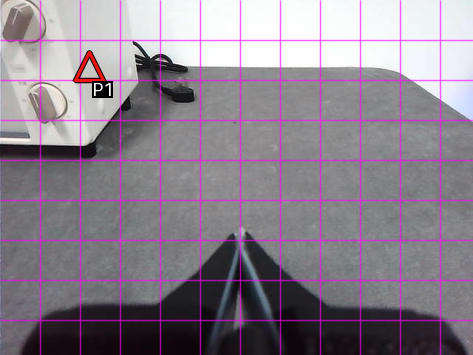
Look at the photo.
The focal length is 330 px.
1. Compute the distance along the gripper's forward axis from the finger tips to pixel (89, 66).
around 10.3 inches
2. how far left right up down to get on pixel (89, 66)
6.4 inches left / 2.0 inches up
